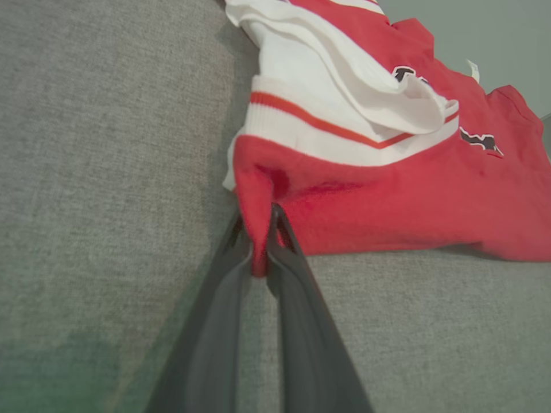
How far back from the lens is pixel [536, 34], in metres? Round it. It's roughly 0.67 metres from the lens.
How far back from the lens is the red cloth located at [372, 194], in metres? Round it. It's roughly 0.14 metres from the lens.
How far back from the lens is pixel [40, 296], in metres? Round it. It's roughly 0.07 metres from the lens.
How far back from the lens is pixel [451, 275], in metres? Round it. It's roughly 0.17 metres from the lens.
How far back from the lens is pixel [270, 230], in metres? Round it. It's roughly 0.09 metres from the lens.
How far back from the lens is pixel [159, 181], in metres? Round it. It's roughly 0.10 metres from the lens.
